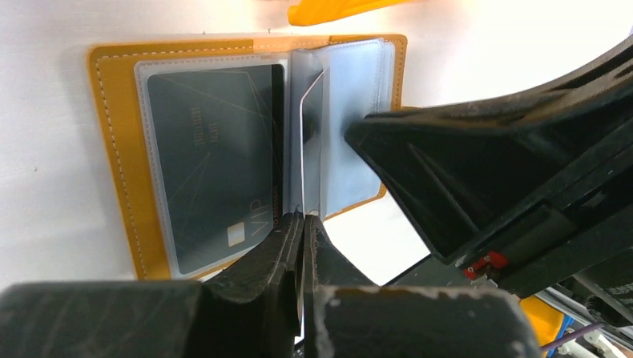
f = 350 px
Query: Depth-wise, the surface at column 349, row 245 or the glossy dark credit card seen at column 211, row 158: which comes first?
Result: The glossy dark credit card seen at column 211, row 158.
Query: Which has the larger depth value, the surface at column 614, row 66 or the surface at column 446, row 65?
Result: The surface at column 446, row 65.
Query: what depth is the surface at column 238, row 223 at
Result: Approx. 0.161 m.
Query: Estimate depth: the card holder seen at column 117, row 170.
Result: Approx. 0.123 m.
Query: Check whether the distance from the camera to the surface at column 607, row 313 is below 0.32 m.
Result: Yes.
